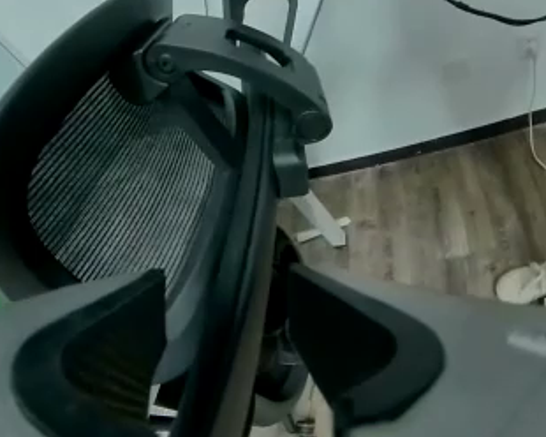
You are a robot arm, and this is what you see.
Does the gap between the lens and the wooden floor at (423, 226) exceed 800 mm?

Yes

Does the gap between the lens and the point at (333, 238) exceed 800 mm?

Yes

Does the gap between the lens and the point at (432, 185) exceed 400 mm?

Yes

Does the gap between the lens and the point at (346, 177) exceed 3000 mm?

No

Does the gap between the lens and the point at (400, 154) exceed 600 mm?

Yes

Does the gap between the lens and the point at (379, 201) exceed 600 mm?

Yes

